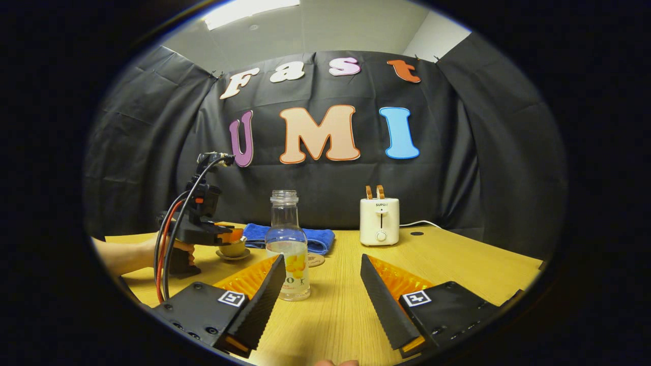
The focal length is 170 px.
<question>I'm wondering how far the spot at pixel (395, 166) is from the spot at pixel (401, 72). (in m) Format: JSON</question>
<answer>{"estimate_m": 0.742}</answer>
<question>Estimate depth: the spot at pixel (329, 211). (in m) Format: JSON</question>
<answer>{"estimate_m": 0.732}</answer>
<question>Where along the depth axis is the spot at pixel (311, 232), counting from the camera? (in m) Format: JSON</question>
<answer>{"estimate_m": 0.556}</answer>
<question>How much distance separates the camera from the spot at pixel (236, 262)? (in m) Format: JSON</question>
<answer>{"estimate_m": 0.320}</answer>
